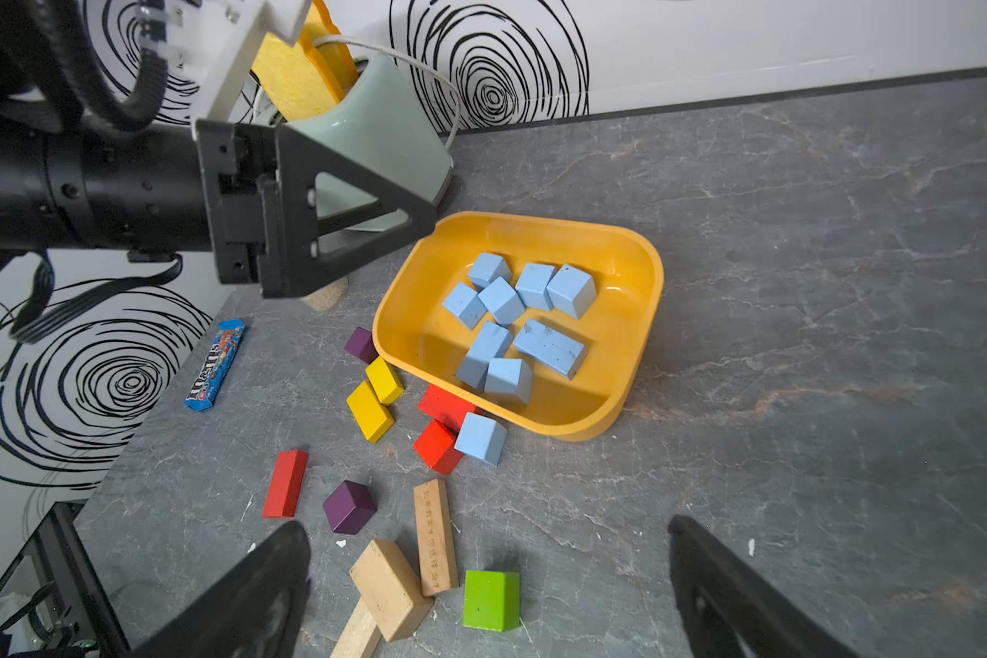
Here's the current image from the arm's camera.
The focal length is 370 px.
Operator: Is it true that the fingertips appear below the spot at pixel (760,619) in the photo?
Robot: no
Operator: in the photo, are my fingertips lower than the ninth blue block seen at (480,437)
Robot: yes
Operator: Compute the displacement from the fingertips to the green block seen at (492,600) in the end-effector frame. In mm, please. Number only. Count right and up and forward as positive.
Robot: 3, -171, 79
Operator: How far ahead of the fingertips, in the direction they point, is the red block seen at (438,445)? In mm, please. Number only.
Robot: 174
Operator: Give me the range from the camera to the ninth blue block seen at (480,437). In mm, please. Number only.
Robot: 300
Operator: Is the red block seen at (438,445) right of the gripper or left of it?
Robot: left
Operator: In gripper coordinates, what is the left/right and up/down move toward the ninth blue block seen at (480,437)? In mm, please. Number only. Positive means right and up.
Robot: -7, -122
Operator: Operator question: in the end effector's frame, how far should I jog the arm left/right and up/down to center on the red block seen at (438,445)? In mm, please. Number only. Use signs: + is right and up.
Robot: -43, -137
